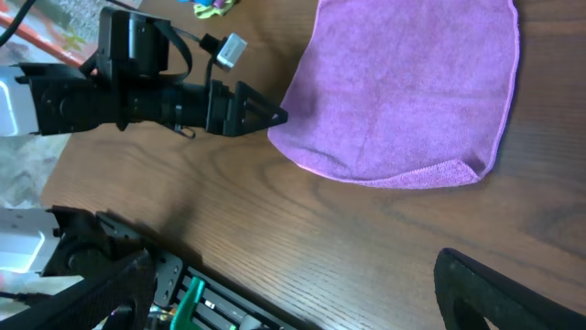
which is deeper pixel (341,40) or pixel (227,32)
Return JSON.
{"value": "pixel (227,32)"}
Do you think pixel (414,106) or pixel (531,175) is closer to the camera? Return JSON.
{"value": "pixel (531,175)"}
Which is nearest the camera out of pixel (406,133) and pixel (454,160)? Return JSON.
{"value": "pixel (454,160)"}
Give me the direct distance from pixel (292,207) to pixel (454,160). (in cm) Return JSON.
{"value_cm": 20.3}
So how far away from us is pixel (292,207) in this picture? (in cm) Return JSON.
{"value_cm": 40.2}
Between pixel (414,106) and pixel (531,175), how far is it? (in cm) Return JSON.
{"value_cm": 14.0}
